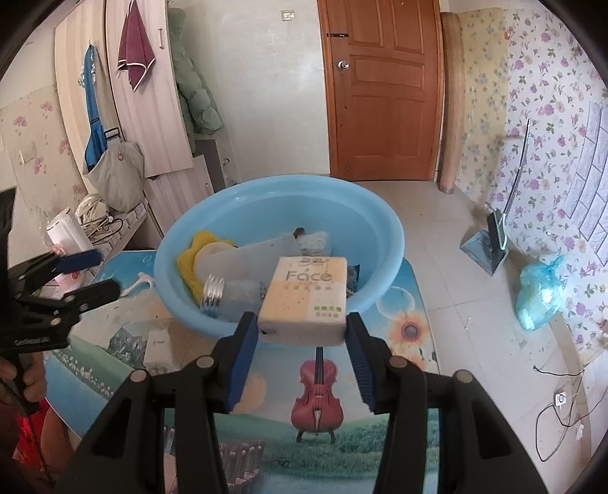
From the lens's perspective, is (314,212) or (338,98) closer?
(314,212)

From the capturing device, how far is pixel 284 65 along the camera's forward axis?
1.07m

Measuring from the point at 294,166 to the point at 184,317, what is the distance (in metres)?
1.57

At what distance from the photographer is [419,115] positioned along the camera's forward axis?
49.95 inches

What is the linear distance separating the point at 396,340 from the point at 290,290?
6.08 inches

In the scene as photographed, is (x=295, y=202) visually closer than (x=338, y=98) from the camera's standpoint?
Yes

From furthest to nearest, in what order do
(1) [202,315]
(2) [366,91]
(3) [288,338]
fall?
1. (2) [366,91]
2. (1) [202,315]
3. (3) [288,338]

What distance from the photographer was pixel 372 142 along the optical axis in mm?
1433

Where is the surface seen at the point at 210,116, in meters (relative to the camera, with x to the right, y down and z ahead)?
(-0.477, -0.739, 0.997)

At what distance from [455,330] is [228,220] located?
88.3 cm

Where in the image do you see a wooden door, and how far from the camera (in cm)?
(383, 87), 115.8 cm

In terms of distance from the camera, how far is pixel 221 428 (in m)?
0.16

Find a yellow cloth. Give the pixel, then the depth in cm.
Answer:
[190, 255], 22.1 cm

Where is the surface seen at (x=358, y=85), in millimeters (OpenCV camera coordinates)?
(364, -1090, 1161)

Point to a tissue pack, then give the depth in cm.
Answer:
(307, 300), 11.6 cm

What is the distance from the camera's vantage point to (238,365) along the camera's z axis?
78 mm

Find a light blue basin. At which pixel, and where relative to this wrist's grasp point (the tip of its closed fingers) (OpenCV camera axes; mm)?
(383,236), offset (79, -57, 86)

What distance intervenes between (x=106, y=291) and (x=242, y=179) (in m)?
1.60

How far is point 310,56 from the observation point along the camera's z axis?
1030mm

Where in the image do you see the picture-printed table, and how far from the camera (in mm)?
[402, 315], 236 mm

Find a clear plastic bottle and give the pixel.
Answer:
(243, 266)

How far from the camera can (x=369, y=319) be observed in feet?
0.78

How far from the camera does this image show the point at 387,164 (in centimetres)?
154.3
